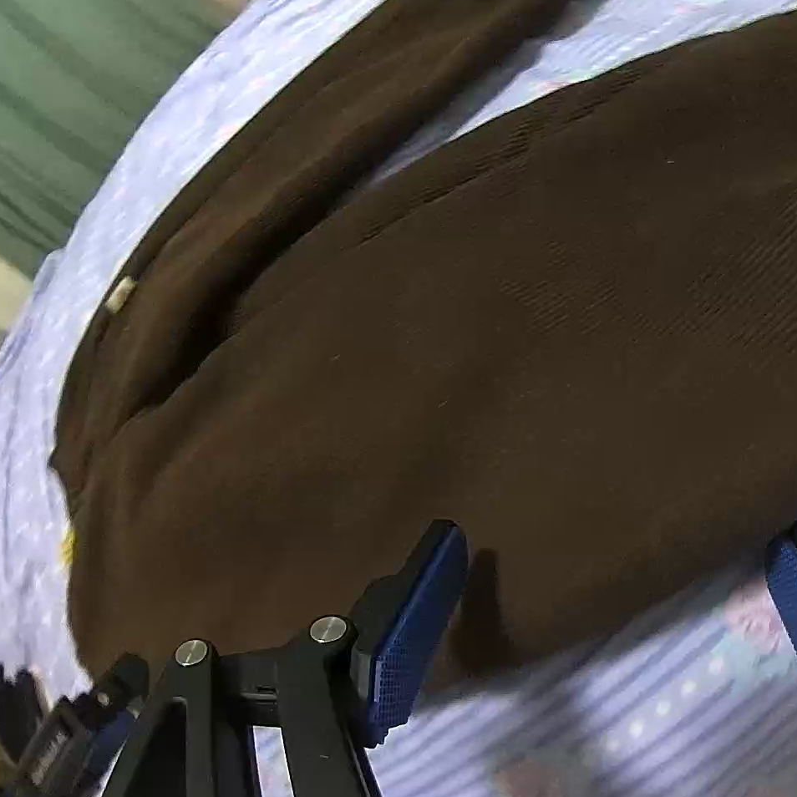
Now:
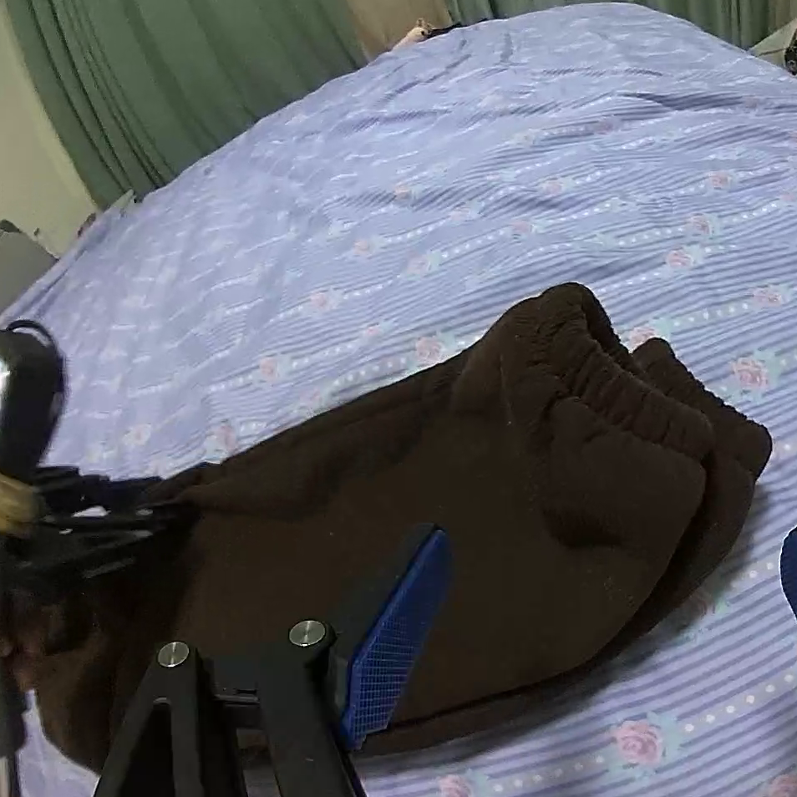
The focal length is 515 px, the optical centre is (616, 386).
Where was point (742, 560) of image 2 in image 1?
out of view
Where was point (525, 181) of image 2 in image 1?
out of view
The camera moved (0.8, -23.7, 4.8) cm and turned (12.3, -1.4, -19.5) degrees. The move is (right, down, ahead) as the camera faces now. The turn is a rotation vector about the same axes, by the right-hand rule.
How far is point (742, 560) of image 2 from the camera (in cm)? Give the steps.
In image 1: out of view, so can't triangulate
Depth: about 22.2 cm
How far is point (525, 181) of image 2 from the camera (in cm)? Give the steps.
In image 1: out of view, so can't triangulate
Depth: about 42.3 cm
